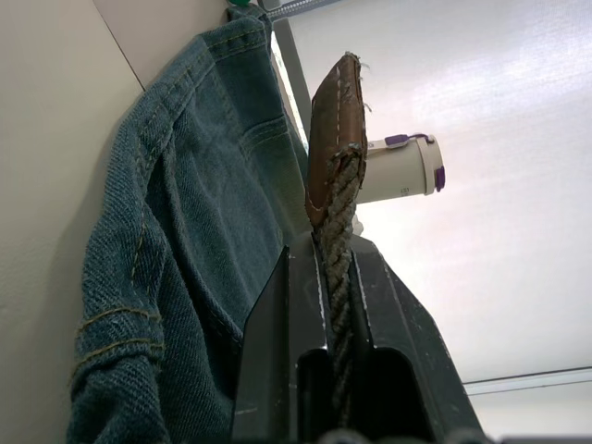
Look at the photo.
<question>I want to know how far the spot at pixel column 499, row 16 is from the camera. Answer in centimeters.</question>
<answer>That's 67.2cm.</answer>
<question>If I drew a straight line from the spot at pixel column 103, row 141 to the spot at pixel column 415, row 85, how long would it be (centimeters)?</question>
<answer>About 72.9cm apart.</answer>
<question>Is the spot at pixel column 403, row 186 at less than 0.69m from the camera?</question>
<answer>Yes.</answer>
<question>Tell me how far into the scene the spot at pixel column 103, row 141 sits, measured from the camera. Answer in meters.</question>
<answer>I'd say 0.117m.</answer>
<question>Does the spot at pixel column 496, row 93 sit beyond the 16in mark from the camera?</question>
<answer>Yes.</answer>
